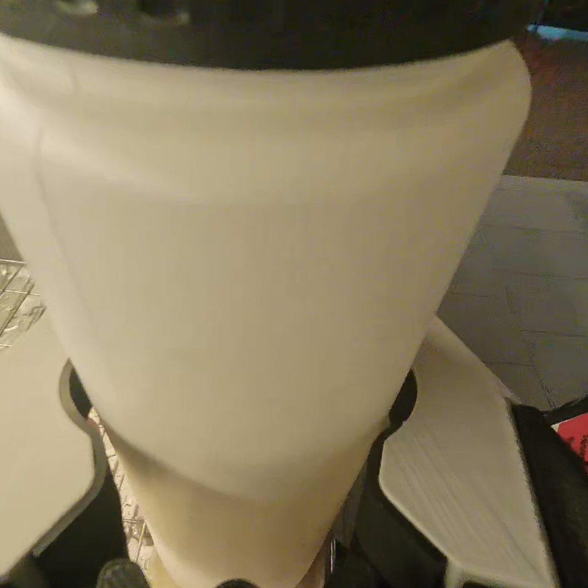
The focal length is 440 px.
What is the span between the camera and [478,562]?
61 millimetres

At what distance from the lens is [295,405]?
0.220 ft

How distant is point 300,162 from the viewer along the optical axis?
4.3 cm

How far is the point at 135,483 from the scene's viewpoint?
9.9 cm

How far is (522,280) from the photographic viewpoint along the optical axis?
1.749 m

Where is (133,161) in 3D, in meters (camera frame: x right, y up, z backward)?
(-0.016, 0.012, -0.042)

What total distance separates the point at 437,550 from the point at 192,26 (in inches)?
2.76

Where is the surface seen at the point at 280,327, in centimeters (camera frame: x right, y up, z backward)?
(-0.2, -0.5, -5.5)

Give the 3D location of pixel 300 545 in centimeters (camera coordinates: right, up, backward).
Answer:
(0.1, -7.0, -11.6)

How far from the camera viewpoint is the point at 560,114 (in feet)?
9.672

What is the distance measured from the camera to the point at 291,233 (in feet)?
0.153

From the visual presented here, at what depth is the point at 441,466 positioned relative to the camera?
0.076 meters

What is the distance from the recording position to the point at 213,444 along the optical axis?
73 mm
